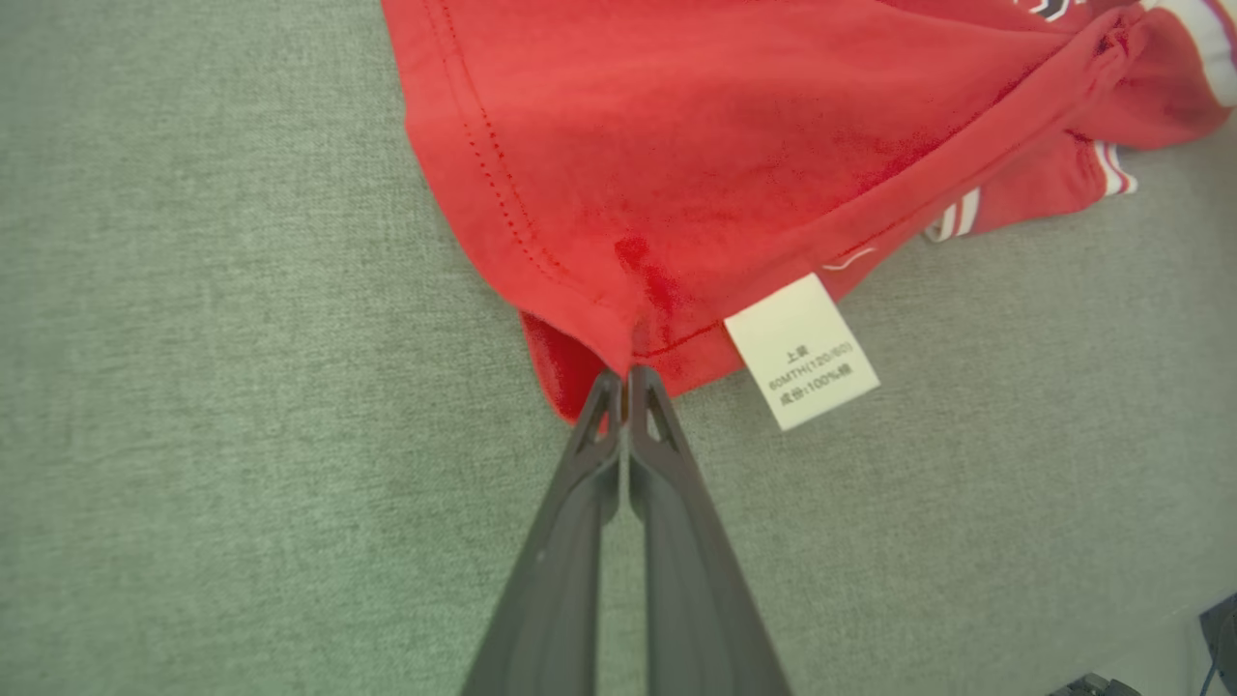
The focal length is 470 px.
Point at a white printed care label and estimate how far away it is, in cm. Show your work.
Pixel: (800, 351)
Edges: (771, 295), (832, 408)
Apparent span = sqrt((832 - 771)^2 + (408 - 295)^2) = 128 px
Physical span ≈ 3.3 cm
Depth = focal length * physical span / apparent span = 470 * 3.3 / 128 = 12.1 cm
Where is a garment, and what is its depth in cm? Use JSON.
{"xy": [684, 151], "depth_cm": 12.4}
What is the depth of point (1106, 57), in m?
0.151
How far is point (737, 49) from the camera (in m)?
0.132
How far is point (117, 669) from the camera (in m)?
0.097
